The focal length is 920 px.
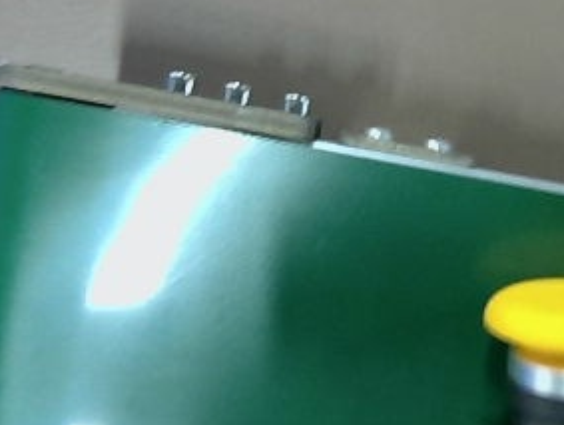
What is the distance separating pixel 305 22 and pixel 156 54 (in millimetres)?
48

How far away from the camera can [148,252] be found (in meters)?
0.231

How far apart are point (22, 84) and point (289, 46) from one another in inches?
3.55

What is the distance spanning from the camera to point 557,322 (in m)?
0.215

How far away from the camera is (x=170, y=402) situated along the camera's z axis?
0.774 ft

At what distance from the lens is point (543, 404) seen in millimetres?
216

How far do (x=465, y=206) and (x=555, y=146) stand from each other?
7.6 cm

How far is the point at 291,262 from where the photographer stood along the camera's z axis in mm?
227

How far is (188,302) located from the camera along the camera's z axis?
0.761 ft

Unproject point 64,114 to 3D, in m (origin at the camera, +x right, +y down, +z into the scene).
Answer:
(-0.051, -0.023, 0.227)

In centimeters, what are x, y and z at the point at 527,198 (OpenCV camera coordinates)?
(5.9, -0.3, 21.8)

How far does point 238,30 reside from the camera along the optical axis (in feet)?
0.945

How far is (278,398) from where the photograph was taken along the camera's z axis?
0.763 ft

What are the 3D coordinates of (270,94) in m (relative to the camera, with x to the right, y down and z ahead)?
(-0.004, -0.037, 0.289)

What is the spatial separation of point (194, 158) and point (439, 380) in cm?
8.1

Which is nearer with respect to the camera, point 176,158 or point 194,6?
point 176,158

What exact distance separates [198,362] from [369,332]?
0.141ft

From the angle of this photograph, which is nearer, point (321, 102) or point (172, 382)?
point (172, 382)

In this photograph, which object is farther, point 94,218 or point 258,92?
point 258,92

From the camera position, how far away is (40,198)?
0.760 ft

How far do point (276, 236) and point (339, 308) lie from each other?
0.93 inches
